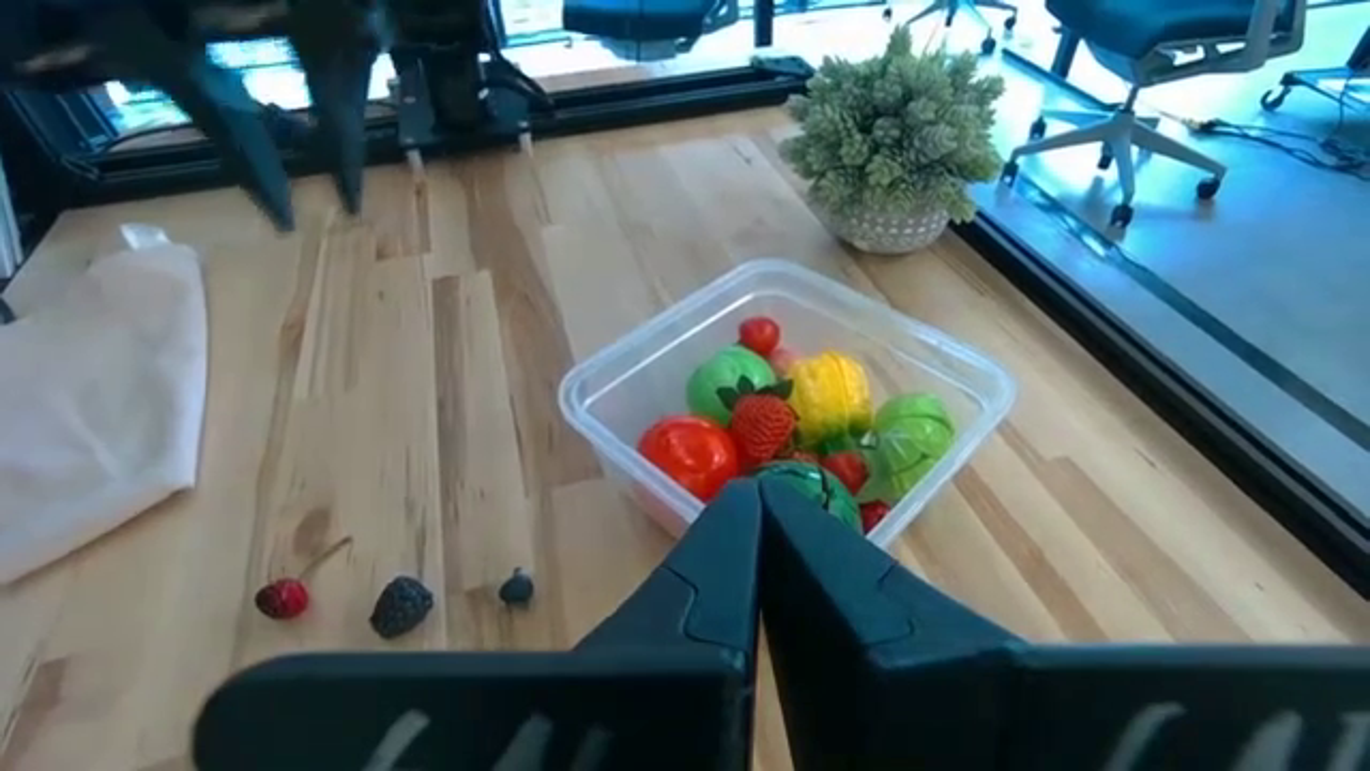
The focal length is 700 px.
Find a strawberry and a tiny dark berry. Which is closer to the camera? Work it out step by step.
Strawberry: at (763, 418), depth ≈ 35.0 cm
Tiny dark berry: at (407, 598), depth ≈ 31.7 cm
Comparison: 31.7 < 35.0
Closer: tiny dark berry
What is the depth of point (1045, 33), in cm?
344.1
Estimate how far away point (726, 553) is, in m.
0.078
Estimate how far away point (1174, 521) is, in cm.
35.4
